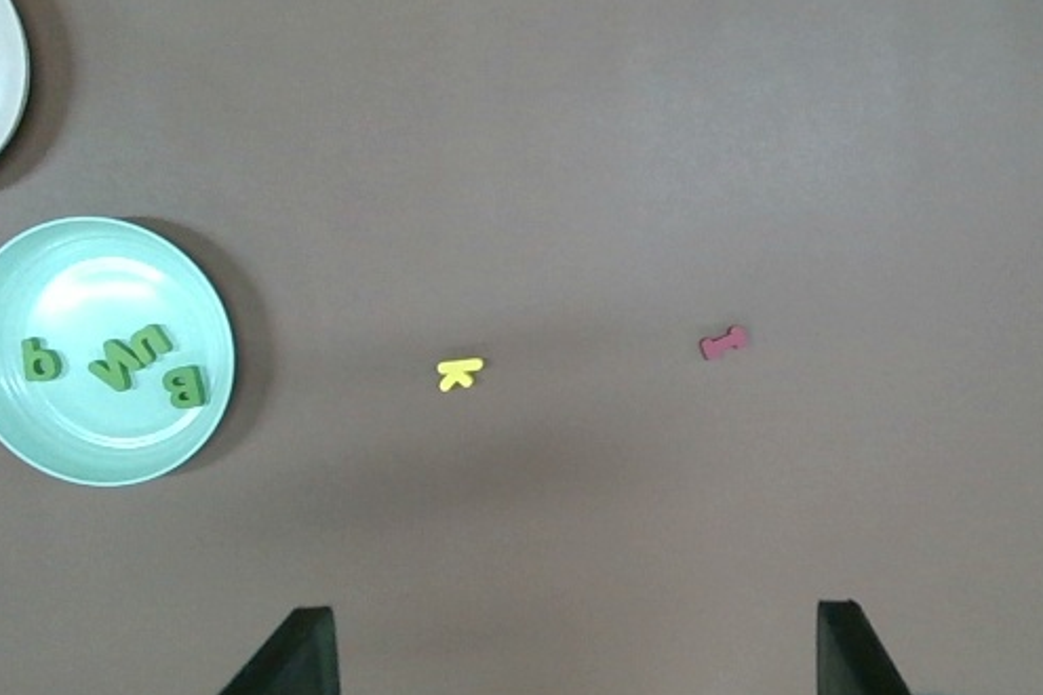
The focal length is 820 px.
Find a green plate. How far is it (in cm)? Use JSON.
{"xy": [91, 411], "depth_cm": 60.9}
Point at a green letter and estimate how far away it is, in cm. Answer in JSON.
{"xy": [186, 384], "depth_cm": 60.0}
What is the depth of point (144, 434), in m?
0.611
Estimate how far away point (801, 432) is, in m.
0.619
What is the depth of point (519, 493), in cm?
62.4
